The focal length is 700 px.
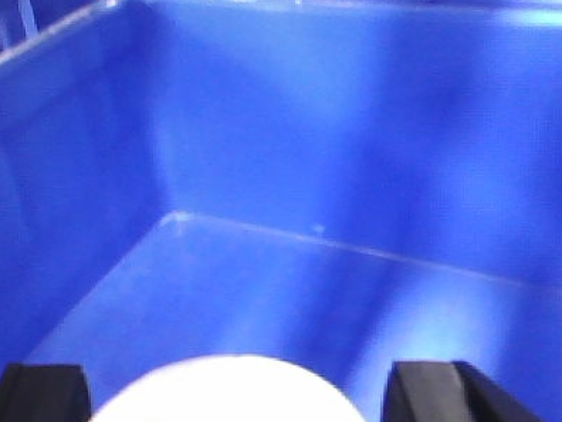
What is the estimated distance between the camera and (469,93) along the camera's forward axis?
0.37 m

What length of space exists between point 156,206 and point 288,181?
9.2cm

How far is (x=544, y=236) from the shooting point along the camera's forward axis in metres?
0.41

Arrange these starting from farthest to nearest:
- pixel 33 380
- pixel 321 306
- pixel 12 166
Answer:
pixel 321 306
pixel 12 166
pixel 33 380

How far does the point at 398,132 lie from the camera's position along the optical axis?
39.9 centimetres

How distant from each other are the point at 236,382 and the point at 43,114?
11.58 inches

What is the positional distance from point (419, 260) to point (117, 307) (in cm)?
18.8

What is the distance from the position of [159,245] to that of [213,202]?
0.05 m

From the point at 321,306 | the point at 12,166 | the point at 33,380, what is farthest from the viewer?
the point at 321,306

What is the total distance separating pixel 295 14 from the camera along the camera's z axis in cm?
38.7

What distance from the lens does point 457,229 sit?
0.42 m

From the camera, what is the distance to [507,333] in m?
0.40

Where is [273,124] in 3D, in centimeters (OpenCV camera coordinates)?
(-0.5, -5.3, 43.4)

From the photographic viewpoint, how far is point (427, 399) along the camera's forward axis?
9.7 cm

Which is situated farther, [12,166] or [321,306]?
[321,306]

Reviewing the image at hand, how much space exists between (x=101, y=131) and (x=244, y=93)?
0.296 feet

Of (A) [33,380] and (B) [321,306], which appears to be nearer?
(A) [33,380]

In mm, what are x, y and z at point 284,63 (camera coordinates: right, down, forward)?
(2, -85, 407)

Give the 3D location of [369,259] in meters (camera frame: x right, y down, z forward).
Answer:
(0.055, 0.030, 0.444)

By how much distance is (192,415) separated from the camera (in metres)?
0.11

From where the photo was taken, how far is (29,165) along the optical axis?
36.6cm

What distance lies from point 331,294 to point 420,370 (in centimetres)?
32.2

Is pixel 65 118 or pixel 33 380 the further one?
pixel 65 118
